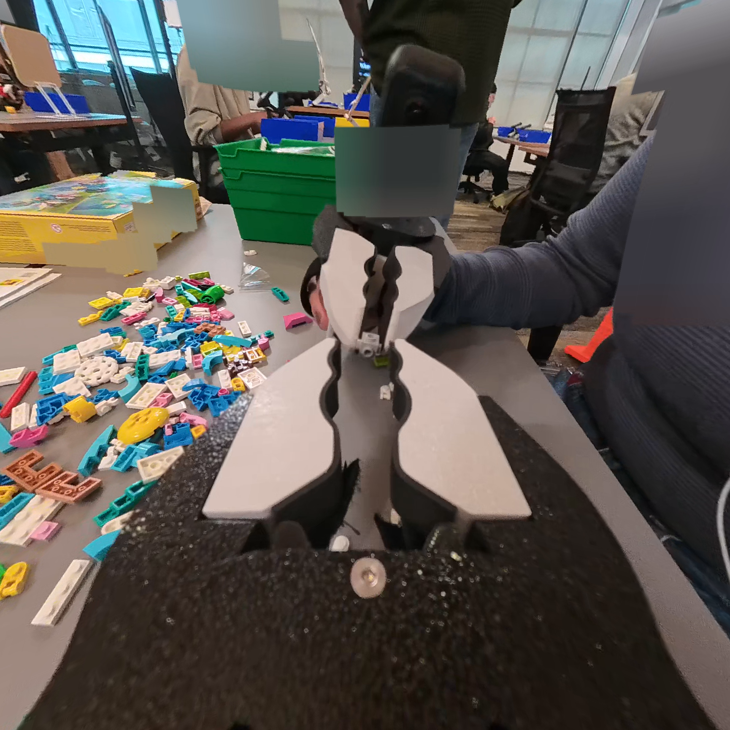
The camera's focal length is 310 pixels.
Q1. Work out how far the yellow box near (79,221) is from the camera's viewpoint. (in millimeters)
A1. roughly 368 mm

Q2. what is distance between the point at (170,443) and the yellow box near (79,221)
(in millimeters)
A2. roughly 353 mm

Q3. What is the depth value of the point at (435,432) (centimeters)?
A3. roughly 8.2 cm

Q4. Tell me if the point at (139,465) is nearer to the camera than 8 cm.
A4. no

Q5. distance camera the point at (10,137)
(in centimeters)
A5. roughly 164.4 cm

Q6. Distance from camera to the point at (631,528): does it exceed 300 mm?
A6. no

